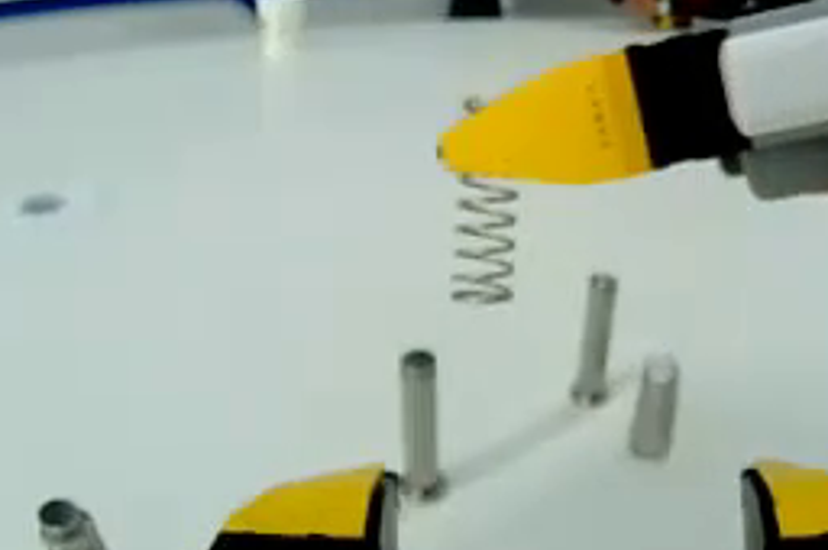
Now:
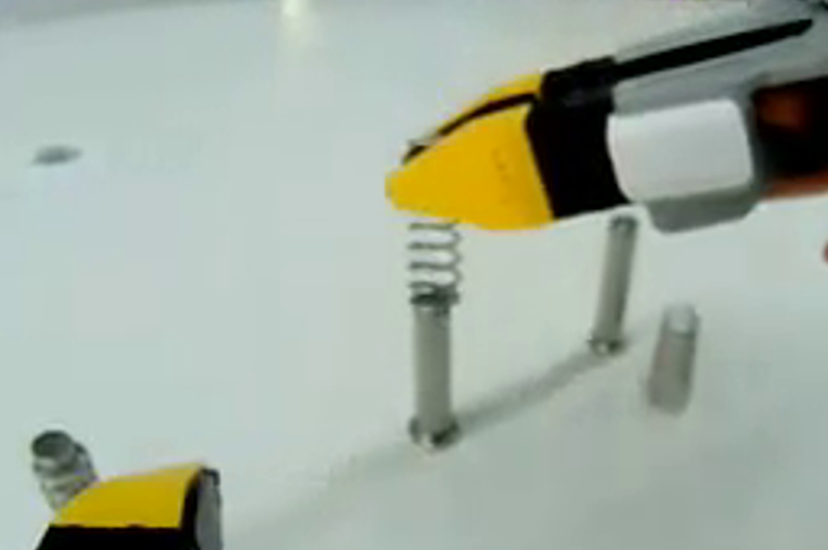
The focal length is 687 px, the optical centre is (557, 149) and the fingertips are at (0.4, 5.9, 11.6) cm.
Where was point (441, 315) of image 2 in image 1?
[427, 375]
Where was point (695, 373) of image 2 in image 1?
[676, 420]
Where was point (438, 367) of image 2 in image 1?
[425, 424]
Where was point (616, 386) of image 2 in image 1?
[599, 437]
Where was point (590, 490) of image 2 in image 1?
[576, 540]
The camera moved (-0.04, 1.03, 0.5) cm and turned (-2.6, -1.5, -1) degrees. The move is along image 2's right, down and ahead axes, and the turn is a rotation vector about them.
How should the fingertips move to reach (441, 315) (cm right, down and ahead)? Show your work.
Match in image 1: (427, 375)
Lens distortion: too large to triangulate
Depth ≈ 19.7 cm
Right of the camera ≈ -3.4 cm
Down from the camera ≈ 4.9 cm
From the fingertips = (right, down, depth) - fingertips = (-3.4, 4.9, 19.7) - (0.4, 5.9, 11.6) = (-3.8, -1.0, 8.1) cm
Would closing now pinch that exact spot? no
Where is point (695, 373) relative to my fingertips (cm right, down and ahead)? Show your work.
Match in image 1: (676, 420)
Lens distortion: too large to triangulate
Depth ≈ 26.4 cm
Right of the camera ≈ 5.6 cm
Down from the camera ≈ 9.0 cm
From the fingertips = (right, down, depth) - fingertips = (5.6, 9.0, 26.4) - (0.4, 5.9, 11.6) = (5.2, 3.1, 14.8) cm
Would closing now pinch that exact spot? no
